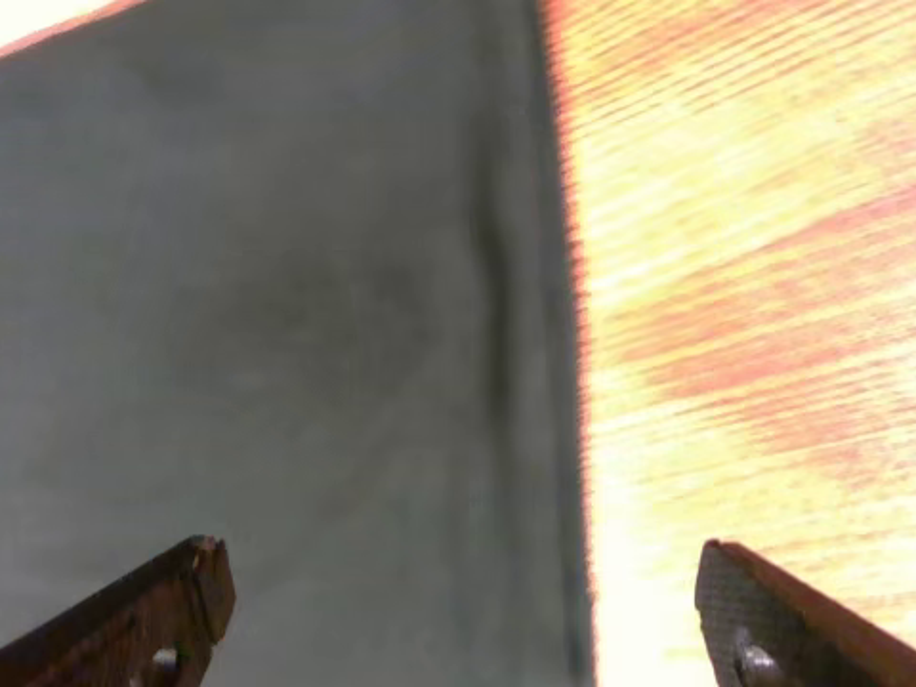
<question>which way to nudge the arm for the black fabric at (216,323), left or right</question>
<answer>left</answer>
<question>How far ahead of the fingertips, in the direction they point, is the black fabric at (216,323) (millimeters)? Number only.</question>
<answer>99</answer>
